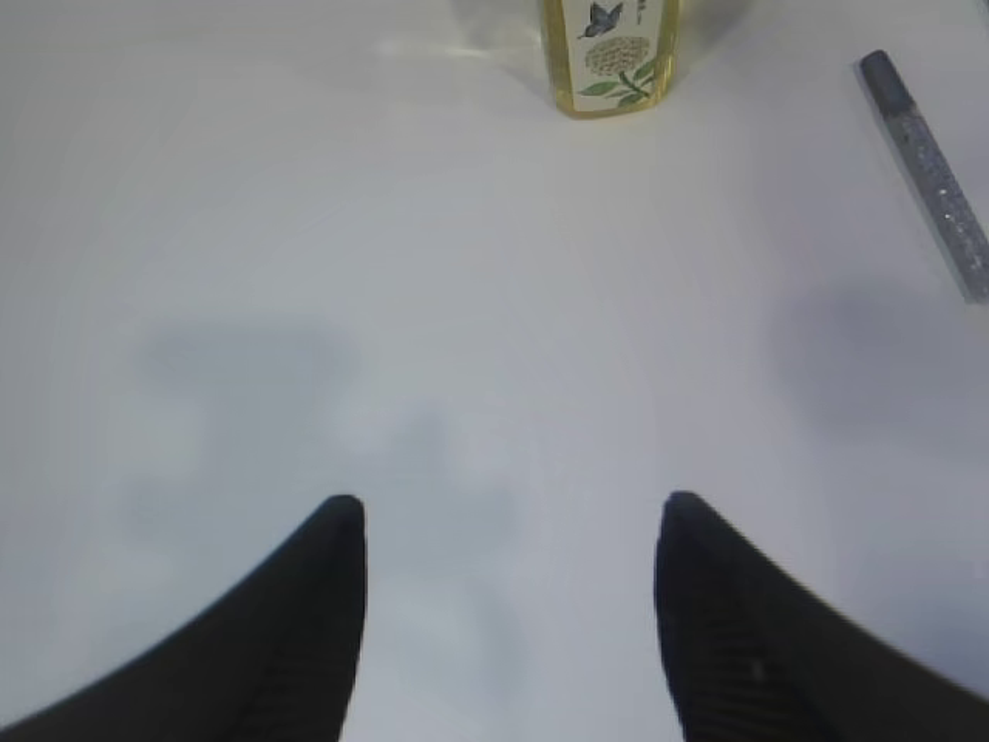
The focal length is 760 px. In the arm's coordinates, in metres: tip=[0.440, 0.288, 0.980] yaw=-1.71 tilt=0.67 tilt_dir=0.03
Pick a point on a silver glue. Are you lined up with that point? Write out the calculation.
Silver glue: pixel (927, 155)
Spot straight below the gripper: (571, 566)
Offset right in the picture ~ 0.165 m
Offset up in the picture ~ 0.182 m
Picture right, in the arm's axes = (cos(yaw), sin(yaw)) = (cos(-1.71), sin(-1.71)) = (-0.139, -0.990)
Picture up, in the arm's axes = (-sin(yaw), cos(yaw)) = (0.990, -0.139)
Move = offset right * picture right + offset up * picture up = 0.165 * (-0.139, -0.990) + 0.182 * (0.990, -0.139) = (0.157, -0.189) m
Goal = tip + move = (0.440, 0.288) + (0.157, -0.189) = (0.597, 0.099) m
Length of the move = sqrt(0.157**2 + (-0.189)**2) = 0.246 m
Lined up (within 0.02 m)? 0.246 >= 0.02, so no
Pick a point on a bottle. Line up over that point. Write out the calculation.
Bottle: pixel (611, 53)
Spot straight below the gripper: (571, 566)
Offset right in the picture ~ 0.024 m
Offset up in the picture ~ 0.222 m
Picture right, in the arm's axes = (cos(yaw), sin(yaw)) = (cos(-1.71), sin(-1.71)) = (-0.139, -0.990)
Picture up, in the arm's axes = (-sin(yaw), cos(yaw)) = (0.990, -0.139)
Move = offset right * picture right + offset up * picture up = 0.024 * (-0.139, -0.990) + 0.222 * (0.990, -0.139) = (0.216, -0.055) m
Goal = tip + move = (0.440, 0.288) + (0.216, -0.055) = (0.656, 0.233) m
Length of the move = sqrt(0.216**2 + (-0.055)**2) = 0.223 m
Lined up before moving (within 0.02 m)? 0.223 >= 0.02, so no
